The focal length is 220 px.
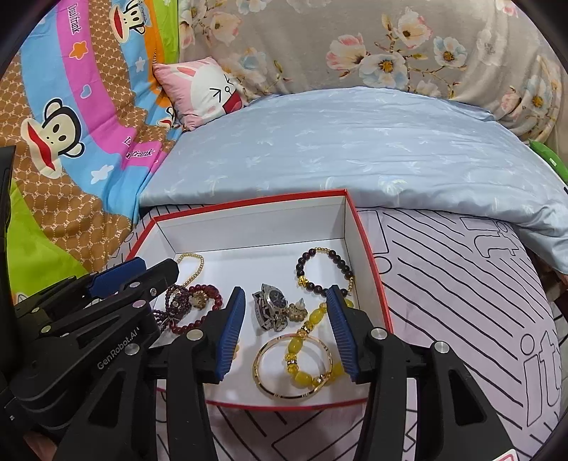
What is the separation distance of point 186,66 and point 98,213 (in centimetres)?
70.3

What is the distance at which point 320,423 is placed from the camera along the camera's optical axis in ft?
0.382

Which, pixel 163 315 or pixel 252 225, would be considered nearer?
pixel 163 315

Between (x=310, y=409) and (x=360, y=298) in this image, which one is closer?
(x=310, y=409)

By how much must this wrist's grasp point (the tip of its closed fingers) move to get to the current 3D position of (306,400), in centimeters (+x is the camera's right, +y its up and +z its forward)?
(1.5, -8.3, 0.0)

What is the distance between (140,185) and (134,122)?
29.3cm

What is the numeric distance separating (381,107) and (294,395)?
2.620ft

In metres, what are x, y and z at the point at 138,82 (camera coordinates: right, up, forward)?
(-0.508, 0.542, 0.483)

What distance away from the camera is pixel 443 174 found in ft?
0.869

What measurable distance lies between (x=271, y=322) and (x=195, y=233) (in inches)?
5.60

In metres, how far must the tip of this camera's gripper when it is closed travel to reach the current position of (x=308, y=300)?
0.074

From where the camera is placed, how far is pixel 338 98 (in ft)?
2.326

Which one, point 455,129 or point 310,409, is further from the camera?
point 455,129

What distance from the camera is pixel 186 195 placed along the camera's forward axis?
1.110ft

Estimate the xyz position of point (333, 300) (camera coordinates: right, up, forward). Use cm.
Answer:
(2.4, -3.1, 10.5)

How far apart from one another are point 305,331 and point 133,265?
0.152 metres

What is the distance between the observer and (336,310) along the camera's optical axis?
9.9 cm

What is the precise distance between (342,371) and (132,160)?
605 mm

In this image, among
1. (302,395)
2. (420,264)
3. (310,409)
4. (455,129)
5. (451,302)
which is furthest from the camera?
(455,129)

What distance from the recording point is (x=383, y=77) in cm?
69.9

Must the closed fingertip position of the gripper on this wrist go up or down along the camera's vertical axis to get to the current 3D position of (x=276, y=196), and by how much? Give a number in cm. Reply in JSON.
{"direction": "up", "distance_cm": 7.8}

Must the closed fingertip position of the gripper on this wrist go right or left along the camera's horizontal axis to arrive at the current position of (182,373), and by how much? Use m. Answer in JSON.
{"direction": "left", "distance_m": 0.034}

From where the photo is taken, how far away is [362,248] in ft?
0.536

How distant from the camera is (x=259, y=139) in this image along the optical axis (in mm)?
454

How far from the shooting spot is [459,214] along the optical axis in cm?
24.0

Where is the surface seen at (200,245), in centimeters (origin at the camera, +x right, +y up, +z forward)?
(-10.7, -0.8, 26.2)

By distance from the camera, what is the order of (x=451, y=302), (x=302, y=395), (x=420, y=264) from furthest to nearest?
(x=420, y=264) → (x=451, y=302) → (x=302, y=395)
